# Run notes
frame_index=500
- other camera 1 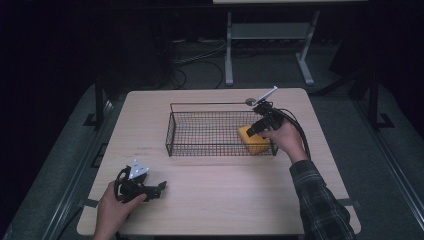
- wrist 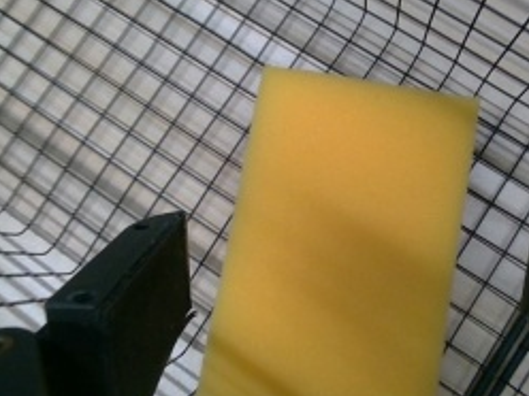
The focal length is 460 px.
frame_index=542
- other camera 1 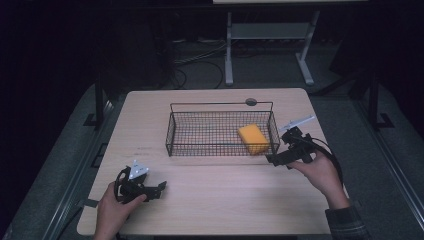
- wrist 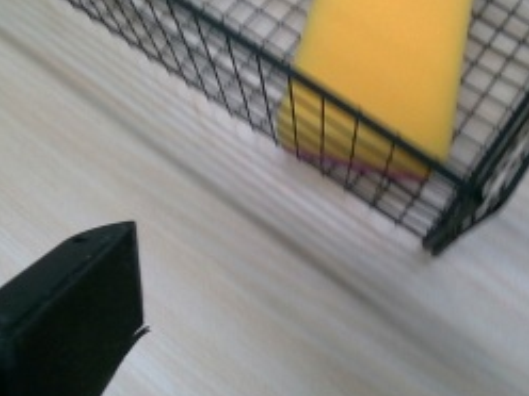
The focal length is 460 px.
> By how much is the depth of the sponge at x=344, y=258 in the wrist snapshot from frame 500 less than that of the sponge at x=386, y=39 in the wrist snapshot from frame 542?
5.8 centimetres
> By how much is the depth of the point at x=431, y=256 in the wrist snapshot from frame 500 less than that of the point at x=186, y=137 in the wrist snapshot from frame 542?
9.7 centimetres
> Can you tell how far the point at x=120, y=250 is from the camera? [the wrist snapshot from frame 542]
8.4 centimetres
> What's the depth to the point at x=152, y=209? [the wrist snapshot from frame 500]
18.4 centimetres
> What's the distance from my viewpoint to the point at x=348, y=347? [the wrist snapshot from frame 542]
18.6 centimetres
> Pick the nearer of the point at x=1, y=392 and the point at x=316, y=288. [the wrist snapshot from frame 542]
the point at x=1, y=392
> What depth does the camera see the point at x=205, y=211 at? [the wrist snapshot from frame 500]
18.0 centimetres
